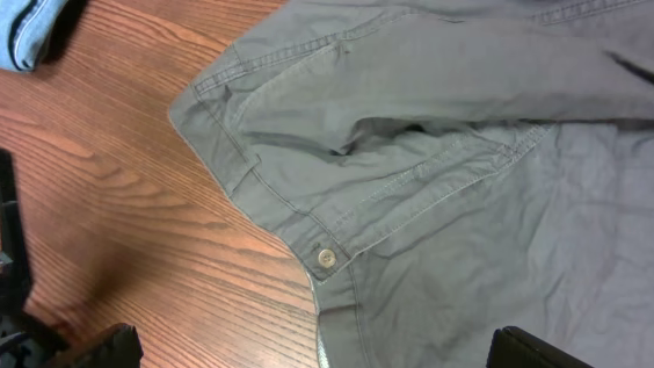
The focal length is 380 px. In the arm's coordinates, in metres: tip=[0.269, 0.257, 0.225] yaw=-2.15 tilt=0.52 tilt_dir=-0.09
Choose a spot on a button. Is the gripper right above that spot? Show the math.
Button: at (326, 258)
Going straight down, the gripper lands at: (385, 256)
Offset right in the picture ≈ -0.049 m
Offset up in the picture ≈ -0.003 m
Picture right, in the arm's axes = (cos(yaw), sin(yaw)) = (cos(-2.15), sin(-2.15)) = (-0.547, -0.837)
Picture up, in the arm's axes = (-sin(yaw), cos(yaw)) = (0.837, -0.547)
Move = offset right · picture right + offset up · picture up = -0.049 · (-0.547, -0.837) + (-0.003) · (0.837, -0.547) = (0.024, 0.043) m
New position = tip + move = (0.269, 0.257) + (0.024, 0.043) = (0.293, 0.300) m
Length of the move = √(0.024² + 0.043²) = 0.049 m
Lined up (within 0.02 m)? 0.049 ≥ 0.02, so no
